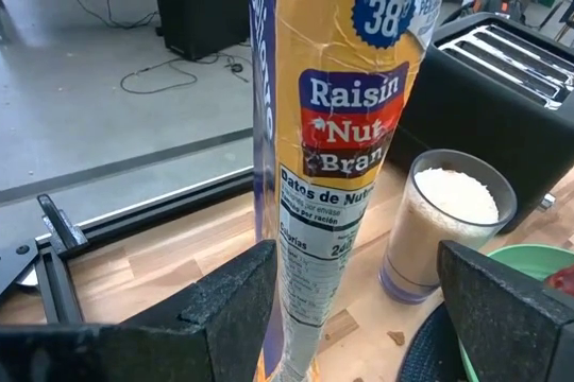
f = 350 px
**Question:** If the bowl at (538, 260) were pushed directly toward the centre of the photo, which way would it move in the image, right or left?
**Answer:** Left

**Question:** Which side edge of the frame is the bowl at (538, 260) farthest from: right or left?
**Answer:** Left

